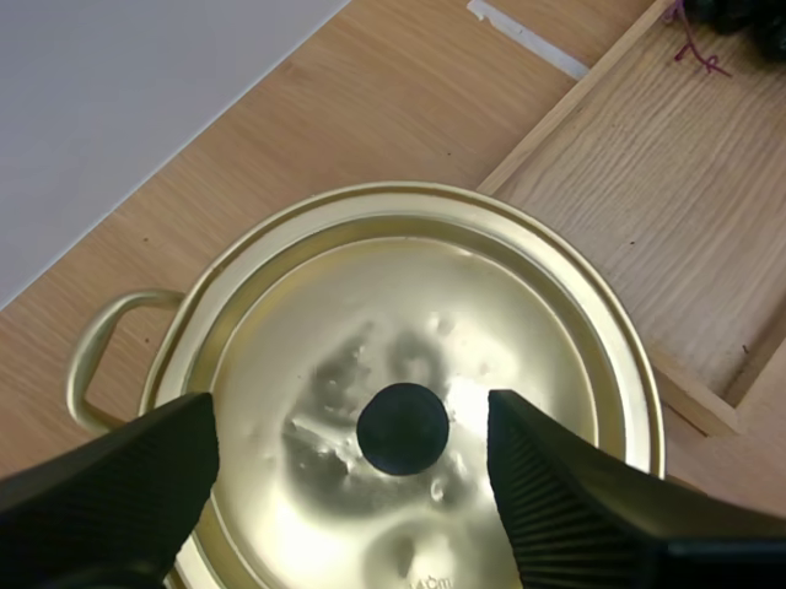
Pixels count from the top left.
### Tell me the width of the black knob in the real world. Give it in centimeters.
2.9

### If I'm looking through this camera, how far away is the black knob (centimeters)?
14.7

